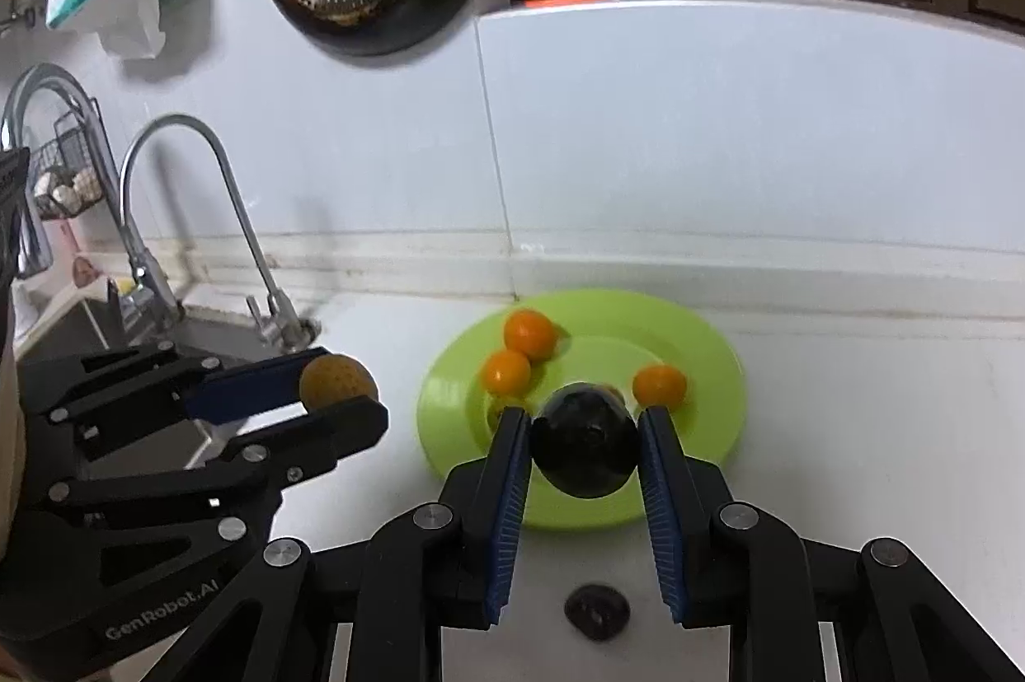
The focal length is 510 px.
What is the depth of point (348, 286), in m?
0.498
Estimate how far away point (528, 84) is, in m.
0.362
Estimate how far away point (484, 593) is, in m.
0.064
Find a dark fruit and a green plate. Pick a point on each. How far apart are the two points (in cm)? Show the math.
Dark fruit: at (583, 432), depth ≈ 10.9 cm
Green plate: at (615, 333), depth ≈ 39.1 cm
Offset in the image plane ≈ 2.5 cm
Depth offset = 39.1 - 10.9 = 28.2 cm
Straight-line distance = √(offset in the image plane² + depth offset²) = √(2.5² + 28.2²) = 28.3 cm
